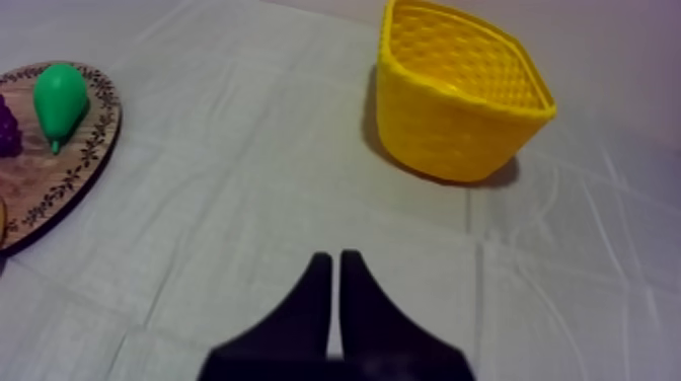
foreground pick, the spot at pixel (x=644, y=189) vs the spot at pixel (x=456, y=284):
spot at pixel (x=456, y=284)
measured distance the spot at pixel (x=636, y=309) to the spot at pixel (x=352, y=221) (inches):
12.4
pear pixel:
(x=58, y=100)
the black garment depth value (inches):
Black garment not found.
the board depth (from camera) (inches):
10.9
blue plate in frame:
N.
